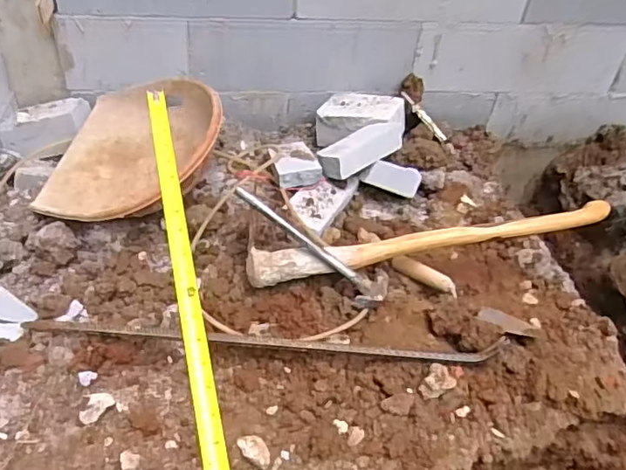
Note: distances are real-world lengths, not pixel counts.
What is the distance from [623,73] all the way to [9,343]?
1688mm

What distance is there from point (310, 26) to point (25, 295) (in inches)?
36.12

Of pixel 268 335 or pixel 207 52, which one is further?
pixel 207 52

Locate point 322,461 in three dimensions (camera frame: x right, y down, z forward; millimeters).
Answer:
(14, 337, 826)

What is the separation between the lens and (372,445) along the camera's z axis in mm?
837

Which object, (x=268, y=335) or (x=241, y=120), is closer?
(x=268, y=335)

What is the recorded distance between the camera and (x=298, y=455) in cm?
82.1

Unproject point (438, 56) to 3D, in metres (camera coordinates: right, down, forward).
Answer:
(0.331, -0.473, 1.490)

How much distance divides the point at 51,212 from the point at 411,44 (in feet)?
3.20

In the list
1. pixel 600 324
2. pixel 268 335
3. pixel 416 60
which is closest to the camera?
pixel 268 335

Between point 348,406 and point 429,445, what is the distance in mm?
136

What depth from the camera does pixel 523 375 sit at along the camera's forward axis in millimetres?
935

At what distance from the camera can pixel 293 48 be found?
143.1cm

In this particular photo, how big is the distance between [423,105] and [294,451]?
1041mm

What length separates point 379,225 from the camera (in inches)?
48.39

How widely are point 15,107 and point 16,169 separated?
8.44 inches

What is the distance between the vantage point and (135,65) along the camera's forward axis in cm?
139.2

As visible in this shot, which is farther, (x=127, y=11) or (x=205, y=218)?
(x=127, y=11)

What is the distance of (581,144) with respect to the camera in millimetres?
1709

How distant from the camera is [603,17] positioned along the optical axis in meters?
1.51

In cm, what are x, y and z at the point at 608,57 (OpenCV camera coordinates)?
(81.3, -49.0, 158.2)

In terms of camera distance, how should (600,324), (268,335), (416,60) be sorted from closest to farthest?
(268,335) → (600,324) → (416,60)

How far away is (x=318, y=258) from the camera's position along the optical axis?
1009 mm
